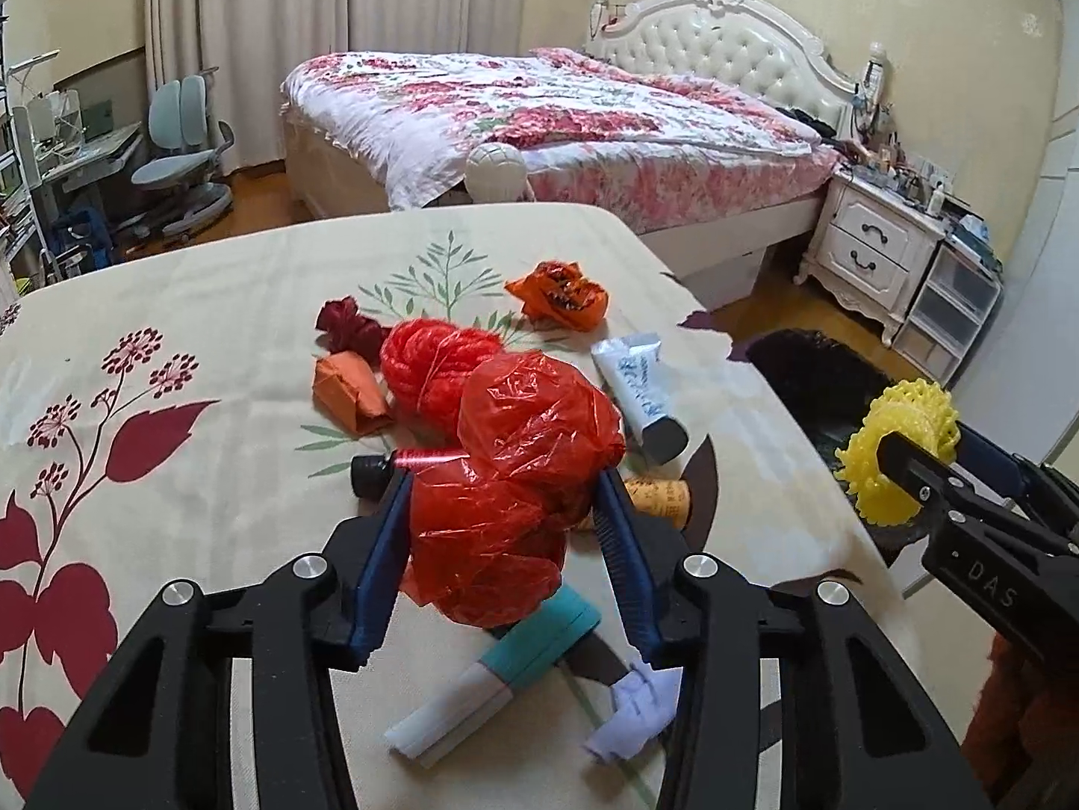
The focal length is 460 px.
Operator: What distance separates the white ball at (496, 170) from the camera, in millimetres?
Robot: I'd estimate 607 millimetres.
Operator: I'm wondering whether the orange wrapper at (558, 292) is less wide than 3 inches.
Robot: Yep
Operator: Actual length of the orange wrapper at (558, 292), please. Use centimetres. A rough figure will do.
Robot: I make the orange wrapper at (558, 292) about 6 centimetres.
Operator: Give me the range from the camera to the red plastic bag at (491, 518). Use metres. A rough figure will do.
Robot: The camera is 0.10 metres from the red plastic bag at (491, 518).
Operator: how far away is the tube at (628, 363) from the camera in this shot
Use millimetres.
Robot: Depth: 247 millimetres.
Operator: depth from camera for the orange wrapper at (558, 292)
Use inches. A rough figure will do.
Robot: It's roughly 11 inches from the lens.
